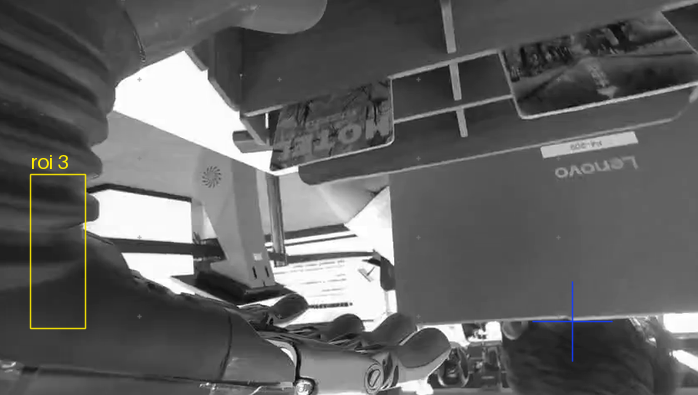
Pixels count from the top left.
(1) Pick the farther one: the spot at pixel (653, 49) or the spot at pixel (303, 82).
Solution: spot at pixel (303, 82)
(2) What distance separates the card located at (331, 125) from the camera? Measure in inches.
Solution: 6.0
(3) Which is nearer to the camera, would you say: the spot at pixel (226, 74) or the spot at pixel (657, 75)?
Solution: spot at pixel (657, 75)
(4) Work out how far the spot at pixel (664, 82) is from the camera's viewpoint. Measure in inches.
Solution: 4.5
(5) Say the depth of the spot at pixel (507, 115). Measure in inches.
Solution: 7.5
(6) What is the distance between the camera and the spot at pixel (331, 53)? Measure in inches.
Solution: 6.5
